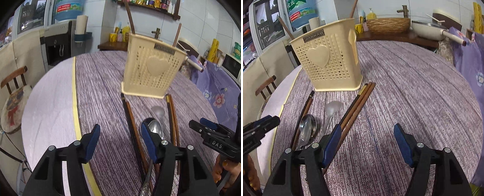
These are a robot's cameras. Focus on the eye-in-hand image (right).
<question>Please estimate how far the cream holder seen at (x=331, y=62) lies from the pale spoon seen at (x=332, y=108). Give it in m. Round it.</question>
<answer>Close to 0.09 m.</answer>
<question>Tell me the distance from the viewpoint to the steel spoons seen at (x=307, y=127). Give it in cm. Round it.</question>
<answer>Maybe 15 cm.</answer>
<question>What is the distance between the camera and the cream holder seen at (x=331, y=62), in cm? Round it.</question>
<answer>The depth is 19 cm.</answer>
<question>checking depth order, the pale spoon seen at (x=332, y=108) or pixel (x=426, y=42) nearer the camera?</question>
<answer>That would be the pale spoon seen at (x=332, y=108).</answer>
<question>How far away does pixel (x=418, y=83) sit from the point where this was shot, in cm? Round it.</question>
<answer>Roughly 21 cm from the viewpoint.</answer>
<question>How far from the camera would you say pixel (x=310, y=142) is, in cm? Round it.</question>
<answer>Somewhere near 15 cm.</answer>
